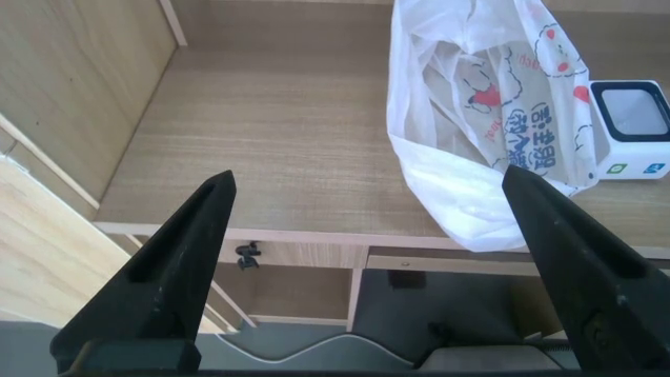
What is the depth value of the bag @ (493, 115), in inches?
About 19.4 in from the camera.
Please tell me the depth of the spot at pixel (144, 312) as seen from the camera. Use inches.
Depth: 2.9 in.
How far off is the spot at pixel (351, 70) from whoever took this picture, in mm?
554 mm.
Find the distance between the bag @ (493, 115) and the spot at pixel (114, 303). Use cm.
The distance is about 51.6 cm.
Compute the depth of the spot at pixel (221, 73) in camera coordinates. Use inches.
About 21.3 in.
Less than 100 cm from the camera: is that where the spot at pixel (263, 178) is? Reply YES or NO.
YES
